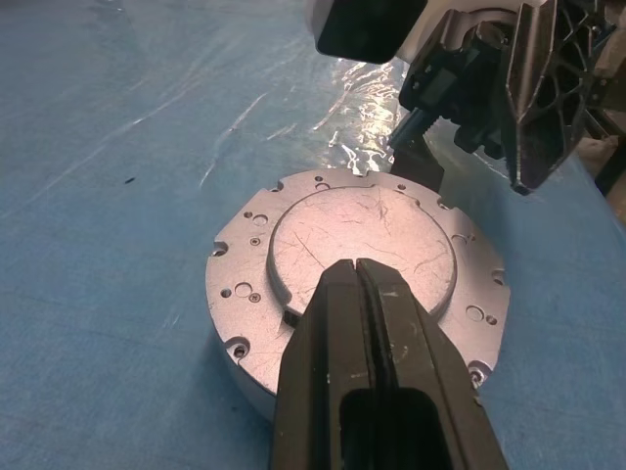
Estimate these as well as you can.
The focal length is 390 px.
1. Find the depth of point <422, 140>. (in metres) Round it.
0.20 metres
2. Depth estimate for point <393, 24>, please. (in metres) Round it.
0.16 metres
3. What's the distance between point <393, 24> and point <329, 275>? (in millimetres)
121 millimetres
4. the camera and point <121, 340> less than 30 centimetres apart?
Yep
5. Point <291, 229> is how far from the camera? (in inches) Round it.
5 inches
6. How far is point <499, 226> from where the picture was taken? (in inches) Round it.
8 inches
